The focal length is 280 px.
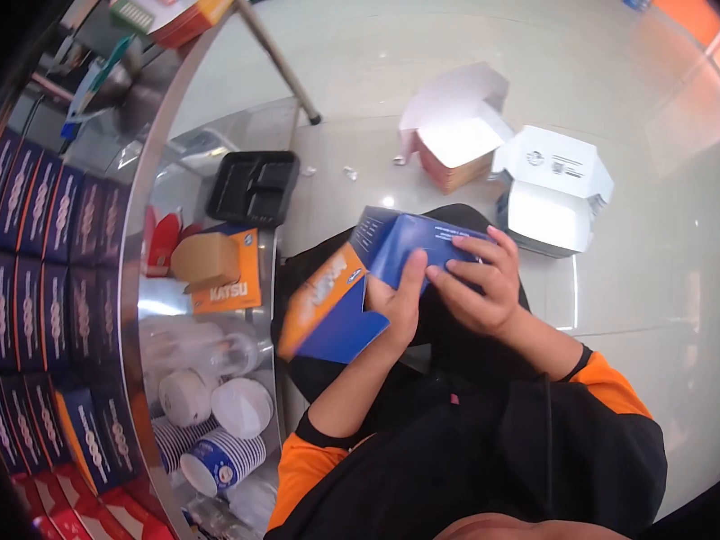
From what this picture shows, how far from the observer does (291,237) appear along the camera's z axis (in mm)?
724

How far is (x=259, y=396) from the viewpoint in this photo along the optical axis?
51.2 cm

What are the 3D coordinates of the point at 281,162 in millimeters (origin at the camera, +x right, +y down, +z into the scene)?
(-177, -239, 570)

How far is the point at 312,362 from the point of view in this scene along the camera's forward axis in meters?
0.514

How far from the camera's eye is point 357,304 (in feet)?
0.770

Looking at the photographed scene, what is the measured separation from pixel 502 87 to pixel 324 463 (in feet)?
2.442

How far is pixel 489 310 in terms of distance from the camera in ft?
0.729

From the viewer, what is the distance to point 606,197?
41.4 cm

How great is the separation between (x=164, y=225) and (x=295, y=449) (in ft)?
2.029

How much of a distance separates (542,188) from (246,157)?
0.675 meters

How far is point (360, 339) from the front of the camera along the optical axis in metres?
0.216

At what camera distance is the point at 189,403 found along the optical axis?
456 millimetres

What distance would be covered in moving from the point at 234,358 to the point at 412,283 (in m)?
0.504

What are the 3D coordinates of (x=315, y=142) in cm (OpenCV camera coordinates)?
(-13.6, -36.8, 74.3)

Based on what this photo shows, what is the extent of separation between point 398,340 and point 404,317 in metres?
0.029

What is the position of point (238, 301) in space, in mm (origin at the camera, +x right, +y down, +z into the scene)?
(-273, 69, 580)

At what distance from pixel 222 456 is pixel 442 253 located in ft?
1.849

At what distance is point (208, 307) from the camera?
0.605m
